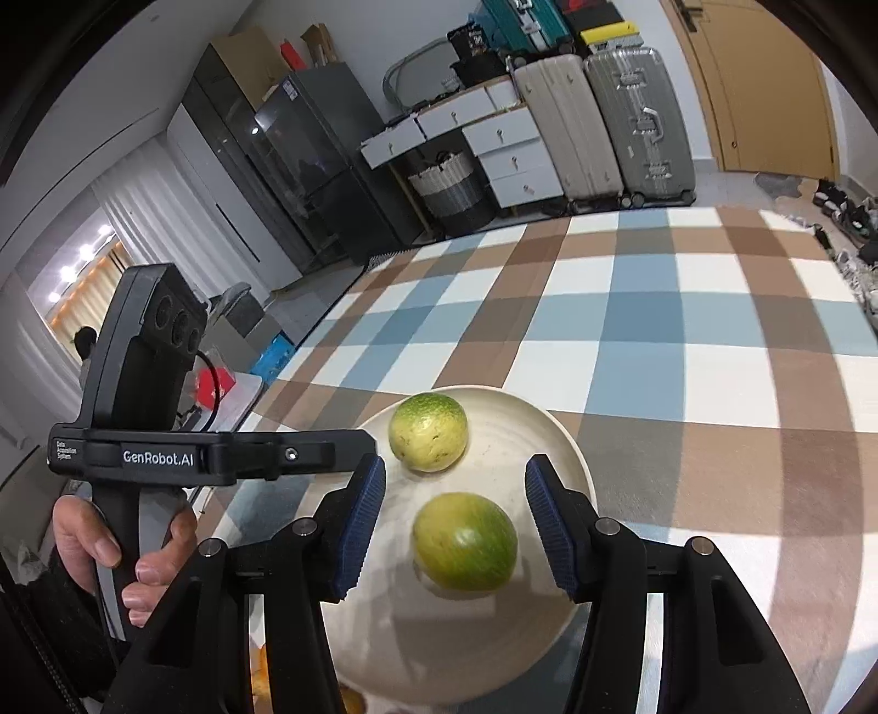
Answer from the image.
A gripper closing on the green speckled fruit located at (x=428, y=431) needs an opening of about 5 cm.
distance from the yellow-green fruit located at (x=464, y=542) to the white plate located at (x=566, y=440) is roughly 7 cm
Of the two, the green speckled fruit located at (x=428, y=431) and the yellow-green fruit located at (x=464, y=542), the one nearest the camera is the yellow-green fruit.
